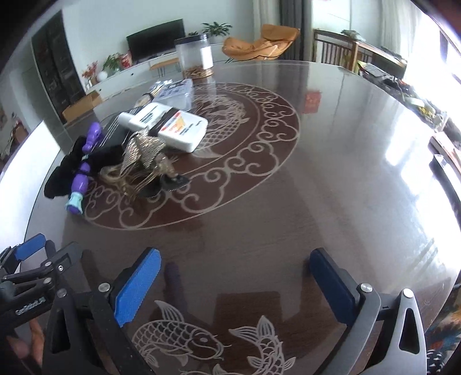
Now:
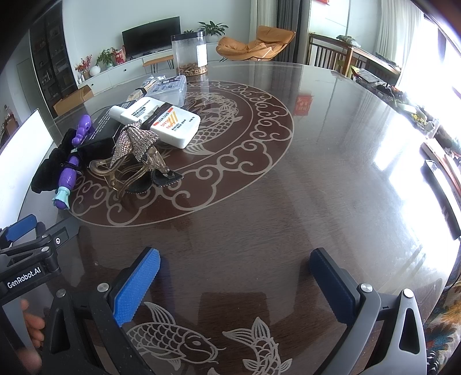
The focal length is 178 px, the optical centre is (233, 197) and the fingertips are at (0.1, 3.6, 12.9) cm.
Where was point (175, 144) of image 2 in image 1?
[183, 149]
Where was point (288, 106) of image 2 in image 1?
[296, 105]
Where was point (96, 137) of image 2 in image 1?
[106, 143]
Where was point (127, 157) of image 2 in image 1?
[136, 163]
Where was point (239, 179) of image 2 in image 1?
[246, 181]
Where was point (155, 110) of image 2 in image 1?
[162, 115]
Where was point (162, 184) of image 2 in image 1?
[171, 188]
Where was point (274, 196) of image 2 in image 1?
[280, 197]
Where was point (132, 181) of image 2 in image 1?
[143, 185]
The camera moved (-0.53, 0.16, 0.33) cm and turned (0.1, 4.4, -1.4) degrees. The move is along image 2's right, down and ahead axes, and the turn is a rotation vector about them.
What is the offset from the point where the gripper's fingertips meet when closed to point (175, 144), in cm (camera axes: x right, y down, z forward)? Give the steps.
In image 1: (183, 149)
Lens distortion: small
With the camera's turn undone = (183, 149) rotated by (-0.1, -4.4, 1.4) degrees = (169, 147)
Parallax in x = 169 − 175 = -6 px, too small to triangulate
Depth by eye ≈ 18.1 cm
Right of the camera ≈ -6.3 cm
Down from the camera ≈ -5.7 cm
From the fingertips = (right, down, depth) − fingertips = (-6.3, -5.7, 18.1) − (0.1, 3.6, 12.9) = (-6.4, -9.3, 5.2) cm
Between the fingers? no
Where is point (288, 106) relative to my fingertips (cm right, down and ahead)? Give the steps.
In image 1: (296, 105)
Lens distortion: too large to triangulate
Depth by eye ≈ 26.1 cm
Right of the camera ≈ 9.3 cm
Down from the camera ≈ -15.3 cm
From the fingertips = (right, down, depth) − fingertips = (9.3, -15.3, 26.1) − (0.1, 3.6, 12.9) = (9.2, -18.9, 13.2) cm
Between the fingers? no
